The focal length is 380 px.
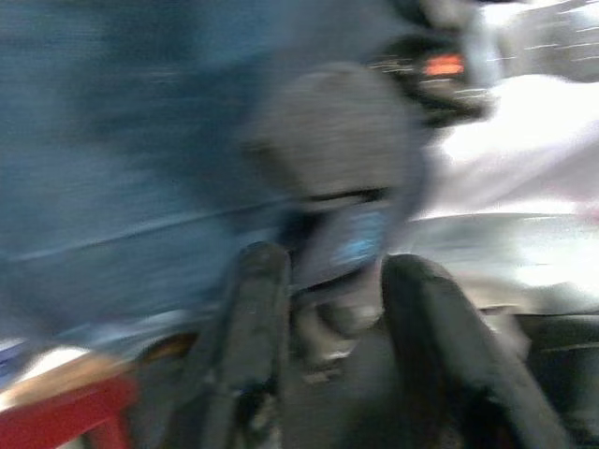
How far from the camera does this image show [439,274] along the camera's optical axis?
81 mm

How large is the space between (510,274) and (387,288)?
0.899ft

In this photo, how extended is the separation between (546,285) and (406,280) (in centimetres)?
28.6

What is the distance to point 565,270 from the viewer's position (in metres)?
0.309

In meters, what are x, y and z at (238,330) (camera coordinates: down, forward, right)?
(0.018, 0.063, -0.011)

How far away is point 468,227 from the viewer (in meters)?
0.338

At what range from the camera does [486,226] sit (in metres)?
0.338

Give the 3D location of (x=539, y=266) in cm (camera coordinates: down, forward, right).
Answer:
(3.5, 31.5, 19.6)

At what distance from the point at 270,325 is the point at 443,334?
30mm

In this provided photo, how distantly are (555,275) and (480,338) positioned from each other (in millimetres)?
301

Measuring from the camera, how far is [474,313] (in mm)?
70

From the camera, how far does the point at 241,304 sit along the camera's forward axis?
66 millimetres

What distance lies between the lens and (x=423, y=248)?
0.330 m

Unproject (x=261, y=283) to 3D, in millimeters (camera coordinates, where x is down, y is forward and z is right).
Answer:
(11, 72, -8)

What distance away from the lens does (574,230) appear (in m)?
0.328

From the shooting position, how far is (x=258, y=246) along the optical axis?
0.097m
